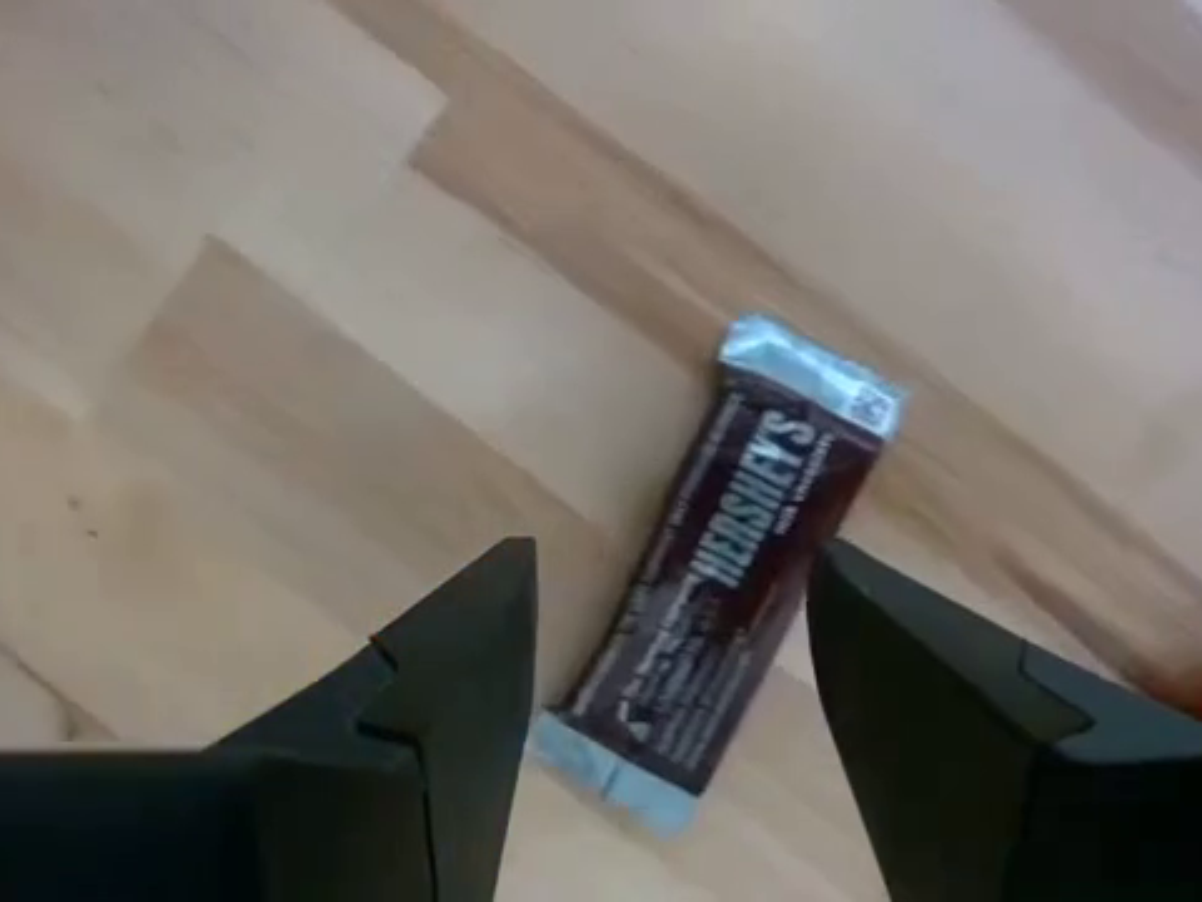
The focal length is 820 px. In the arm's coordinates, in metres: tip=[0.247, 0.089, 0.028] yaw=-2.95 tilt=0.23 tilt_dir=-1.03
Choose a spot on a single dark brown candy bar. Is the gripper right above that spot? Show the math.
Single dark brown candy bar: pixel (739, 567)
Going straight down, the gripper lands at: (691, 530)
Gap right in the picture ~ 0.009 m
Gap up in the picture ~ -0.006 m
Picture right, in the arm's axes = (cos(yaw), sin(yaw)) = (cos(-2.95), sin(-2.95)) = (-0.982, -0.190)
Picture up, in the arm's axes = (-sin(yaw), cos(yaw)) = (0.190, -0.982)
Move = gap right * picture right + gap up * picture up = 0.009 * (-0.982, -0.190) + (-0.006) * (0.190, -0.982) = (-0.010, 0.004) m
Goal = tip + move = (0.247, 0.089) + (-0.010, 0.004) = (0.237, 0.093) m
Distance to move = sqrt((-0.010)**2 + 0.004**2) = 0.011 m
Lined up (within 0.02 m)? 0.011 < 0.02, so yes
